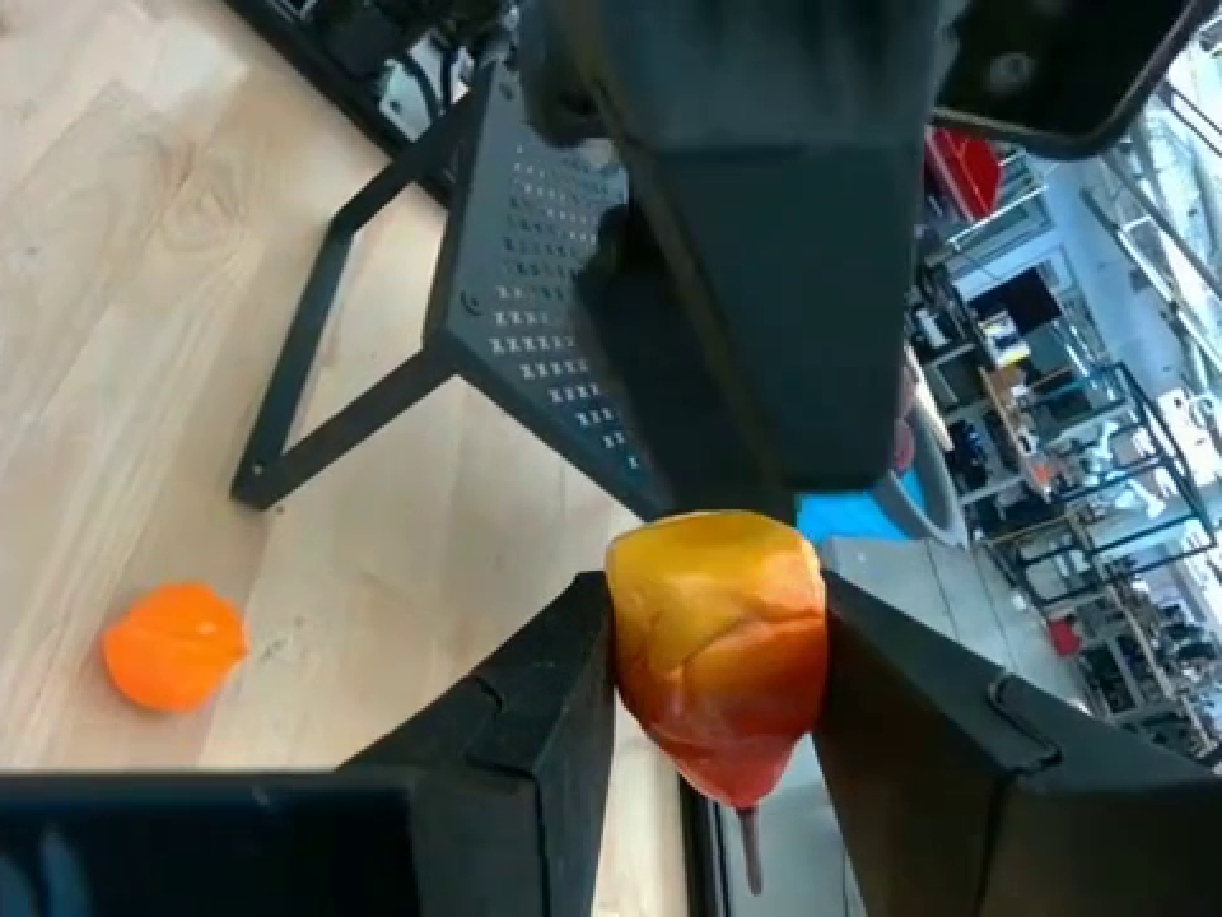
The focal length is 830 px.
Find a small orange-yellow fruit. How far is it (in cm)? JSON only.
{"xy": [724, 635], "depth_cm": 8.8}
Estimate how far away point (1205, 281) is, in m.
4.742
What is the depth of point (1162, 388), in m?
5.099
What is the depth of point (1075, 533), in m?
5.360
